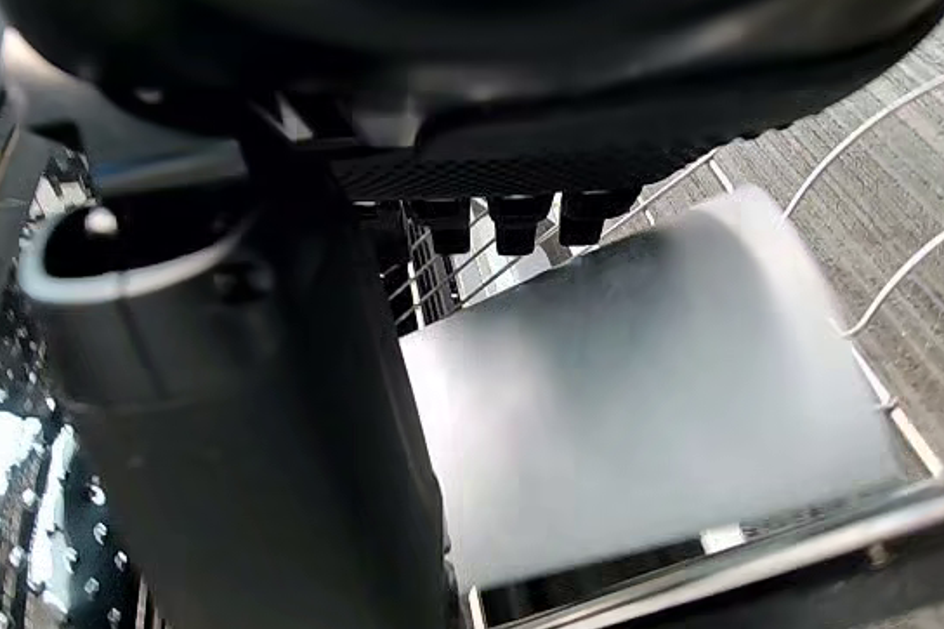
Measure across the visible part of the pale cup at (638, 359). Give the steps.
True size ≈ 6.7 cm
Edges: (608, 243), (686, 537)
Apparent size = sqrt((686 - 608)^2 + (537 - 243)^2) = 304 px
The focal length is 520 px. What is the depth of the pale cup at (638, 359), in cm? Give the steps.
Depth = focal length * true size / apparent size = 520 * 6.7 / 304 = 11.5 cm
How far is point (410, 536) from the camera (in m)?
0.068
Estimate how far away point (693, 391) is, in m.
0.112
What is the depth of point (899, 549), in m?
0.125
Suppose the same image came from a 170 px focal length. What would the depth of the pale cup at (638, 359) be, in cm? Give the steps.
Depth = focal length * true size / apparent size = 170 * 6.7 / 304 = 3.7 cm
